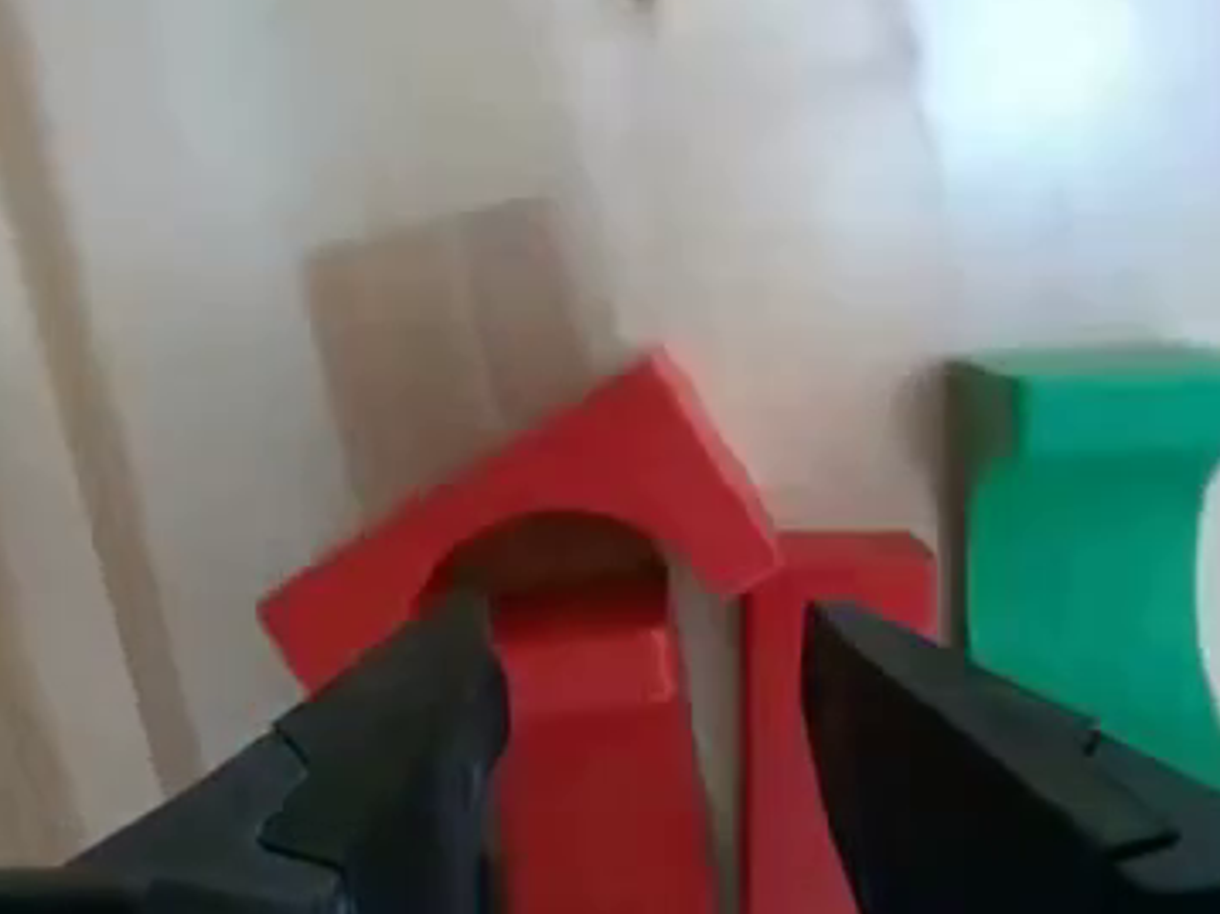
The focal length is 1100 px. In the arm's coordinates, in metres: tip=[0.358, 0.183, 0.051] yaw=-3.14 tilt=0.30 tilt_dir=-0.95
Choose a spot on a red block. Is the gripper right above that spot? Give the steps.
Red block: at (594, 752)
Where the gripper would land: (669, 579)
Error right in the image ≈ -0.009 m
Error up in the image ≈ -0.022 m
Image right, in the arm's axes = (cos(yaw), sin(yaw)) = (cos(-3.14), sin(-3.14)) = (-1.000, -0.002)
Image up, in the arm's axes = (-sin(yaw), cos(yaw)) = (0.002, -1.000)
Move = error right × image right + error up × image up = -0.009 × (-1.000, -0.002) + (-0.022) × (0.002, -1.000) = (0.009, 0.022) m
Target = tip + move = (0.358, 0.183) + (0.009, 0.022) = (0.367, 0.205) m
Distance to move = √(0.009² + 0.022²) = 0.024 m
Lined up (within 0.02 m)? 0.024 ≥ 0.02, so no
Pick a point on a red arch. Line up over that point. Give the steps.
Red arch: at (615, 458)
Where the gripper would land: (669, 579)
Error right in the image ≈ -0.007 m
Error up in the image ≈ 0.015 m
Image right, in the arm's axes = (cos(yaw), sin(yaw)) = (cos(-3.14), sin(-3.14)) = (-1.000, -0.002)
Image up, in the arm's axes = (-sin(yaw), cos(yaw)) = (0.002, -1.000)
Move = error right × image right + error up × image up = -0.007 × (-1.000, -0.002) + 0.015 × (0.002, -1.000) = (0.007, -0.015) m
Target = tip + move = (0.358, 0.183) + (0.007, -0.015) = (0.365, 0.168) m
Distance to move = √(0.007² + (-0.015)²) = 0.017 m
Lined up already (within 0.02 m)? 0.017 < 0.02, so yes
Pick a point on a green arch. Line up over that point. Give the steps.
Green arch: at (1109, 561)
Where the gripper would land: (669, 579)
Error right in the image ≈ 0.052 m
Error up in the image ≈ 0.003 m
Image right, in the arm's axes = (cos(yaw), sin(yaw)) = (cos(-3.14), sin(-3.14)) = (-1.000, -0.002)
Image up, in the arm's axes = (-sin(yaw), cos(yaw)) = (0.002, -1.000)
Move = error right × image right + error up × image up = 0.052 × (-1.000, -0.002) + 0.003 × (0.002, -1.000) = (-0.052, -0.003) m
Target = tip + move = (0.358, 0.183) + (-0.052, -0.003) = (0.306, 0.180) m
Distance to move = √((-0.052)² + (-0.003)²) = 0.052 m
Lined up already (within 0.02 m)? 0.052 ≥ 0.02, so no
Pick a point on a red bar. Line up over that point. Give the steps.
Red bar: at (792, 813)
Where the gripper would land: (669, 579)
Error right in the image ≈ 0.016 m
Error up in the image ≈ -0.034 m
Image right, in the arm's axes = (cos(yaw), sin(yaw)) = (cos(-3.14), sin(-3.14)) = (-1.000, -0.002)
Image up, in the arm's axes = (-sin(yaw), cos(yaw)) = (0.002, -1.000)
Move = error right × image right + error up × image up = 0.016 × (-1.000, -0.002) + (-0.034) × (0.002, -1.000) = (-0.016, 0.034) m
Target = tip + move = (0.358, 0.183) + (-0.016, 0.034) = (0.342, 0.217) m
Distance to move = √((-0.016)² + 0.034²) = 0.038 m
Lined up already (within 0.02 m)? 0.038 ≥ 0.02, so no
